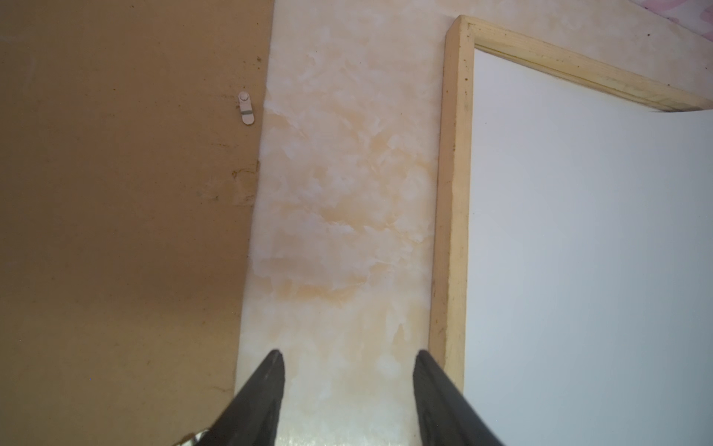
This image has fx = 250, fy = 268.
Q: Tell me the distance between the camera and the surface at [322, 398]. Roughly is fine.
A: 160 millimeters
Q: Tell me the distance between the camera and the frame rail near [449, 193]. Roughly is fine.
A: 183 millimeters
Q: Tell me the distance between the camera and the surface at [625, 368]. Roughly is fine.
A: 211 millimeters
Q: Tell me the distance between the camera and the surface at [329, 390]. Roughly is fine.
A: 161 millimeters
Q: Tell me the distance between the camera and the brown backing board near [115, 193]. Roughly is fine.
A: 152 millimeters
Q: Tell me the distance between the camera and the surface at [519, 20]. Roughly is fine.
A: 244 millimeters
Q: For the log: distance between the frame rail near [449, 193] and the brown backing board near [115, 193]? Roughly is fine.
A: 218 millimeters
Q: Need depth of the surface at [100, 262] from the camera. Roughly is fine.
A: 145 millimeters
